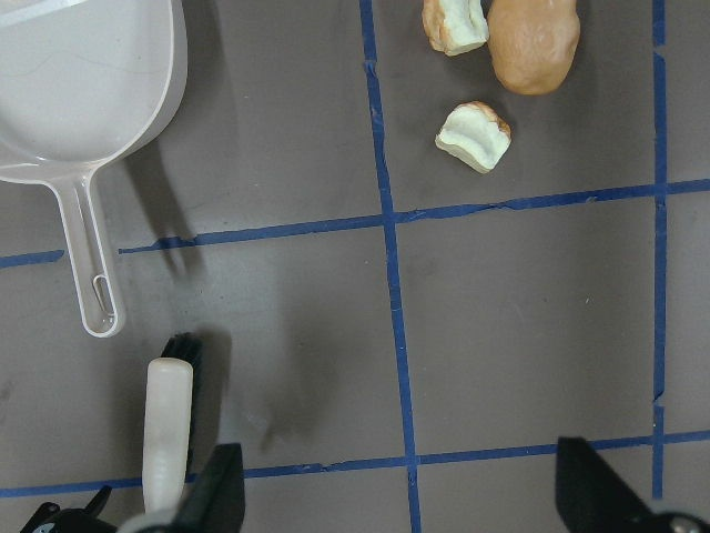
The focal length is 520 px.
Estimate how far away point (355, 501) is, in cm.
51.6
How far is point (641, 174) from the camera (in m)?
0.443
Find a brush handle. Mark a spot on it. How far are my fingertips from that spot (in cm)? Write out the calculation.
Where the fingertips would meet: at (395, 452), depth ≈ 16.0 cm
Brush handle: at (169, 391), depth ≈ 43.9 cm
Forward = object depth - fingertip depth = 43.9 - 16.0 = 27.9 cm
Right of the fingertips ≈ -17.2 cm
Down from the fingertips ≈ 4.8 cm
Total distance = sqrt(forward^2 + right^2 + down^2) = sqrt(27.9^2 + (-17.2)^2 + 4.8^2) = 33.1 cm
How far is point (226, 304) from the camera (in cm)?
48.1
